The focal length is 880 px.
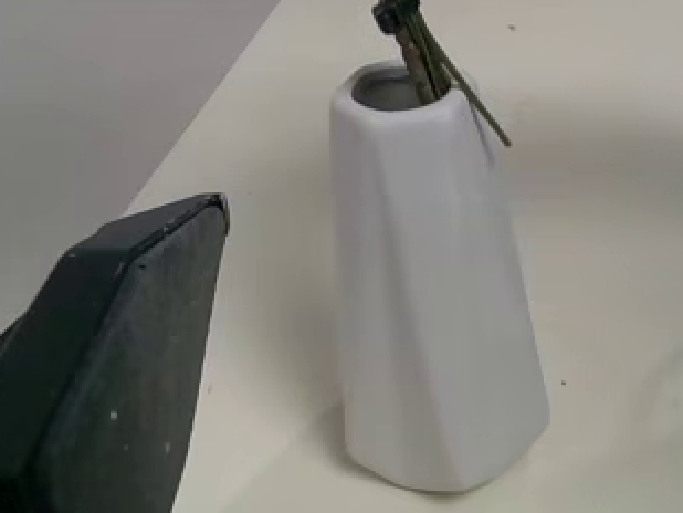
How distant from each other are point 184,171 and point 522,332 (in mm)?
256

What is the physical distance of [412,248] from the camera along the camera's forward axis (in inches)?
10.12

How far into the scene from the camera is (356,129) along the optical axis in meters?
0.24

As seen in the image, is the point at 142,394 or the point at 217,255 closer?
the point at 142,394

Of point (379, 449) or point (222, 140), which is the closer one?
point (379, 449)

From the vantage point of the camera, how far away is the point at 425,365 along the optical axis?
27.8 cm

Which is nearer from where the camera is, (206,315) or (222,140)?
(206,315)

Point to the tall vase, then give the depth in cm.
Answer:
(432,292), 26.6 cm

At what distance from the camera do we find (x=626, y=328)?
358 mm

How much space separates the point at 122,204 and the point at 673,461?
1.007 ft

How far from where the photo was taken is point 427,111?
0.24 meters

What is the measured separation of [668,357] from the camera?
0.34 metres

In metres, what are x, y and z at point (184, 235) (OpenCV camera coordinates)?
(-0.016, -0.002, 0.091)

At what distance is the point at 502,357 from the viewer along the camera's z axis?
11.61 inches

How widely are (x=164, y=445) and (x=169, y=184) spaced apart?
16.12 inches

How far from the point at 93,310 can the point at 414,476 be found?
24.6 centimetres

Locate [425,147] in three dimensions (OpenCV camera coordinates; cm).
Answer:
(2.4, -3.1, 24.2)

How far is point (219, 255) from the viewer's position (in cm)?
10.5
